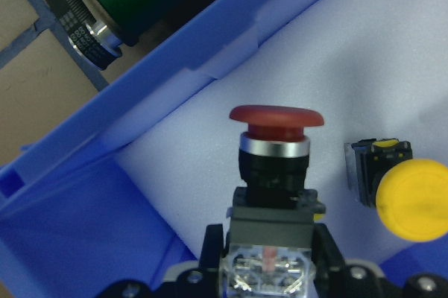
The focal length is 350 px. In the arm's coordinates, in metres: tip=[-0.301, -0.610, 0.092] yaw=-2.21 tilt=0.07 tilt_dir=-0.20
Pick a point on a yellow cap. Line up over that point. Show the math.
Yellow cap: pixel (420, 197)
Spot straight below the gripper: (265, 243)
Gap right in the picture: about 0.081 m
Gap up in the picture: about 0.014 m
Picture right, in the arm's axes = (cos(yaw), sin(yaw)) = (cos(-2.21), sin(-2.21)) = (-0.597, -0.803)
Picture up, in the arm's axes = (-sin(yaw), cos(yaw)) = (0.803, -0.597)
Move = gap right * picture right + gap up * picture up = 0.081 * (-0.597, -0.803) + 0.014 * (0.803, -0.597) = (-0.037, -0.073) m
Target = tip + move = (-0.301, -0.610) + (-0.037, -0.073) = (-0.338, -0.683) m
Distance to move = sqrt((-0.037)^2 + (-0.073)^2) = 0.082 m
Lined up before moving (within 0.02 m)? 0.082 >= 0.02, so no
